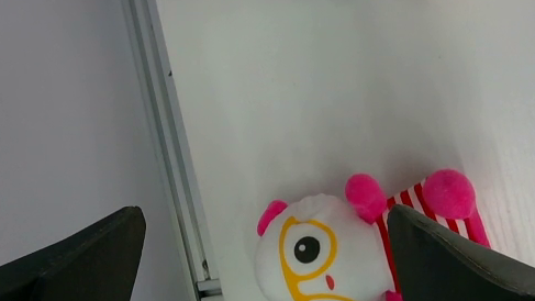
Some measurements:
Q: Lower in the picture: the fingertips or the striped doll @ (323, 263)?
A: the striped doll @ (323, 263)
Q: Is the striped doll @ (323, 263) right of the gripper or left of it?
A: right
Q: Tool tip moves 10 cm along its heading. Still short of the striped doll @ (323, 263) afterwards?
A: no
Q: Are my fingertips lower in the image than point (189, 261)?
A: no
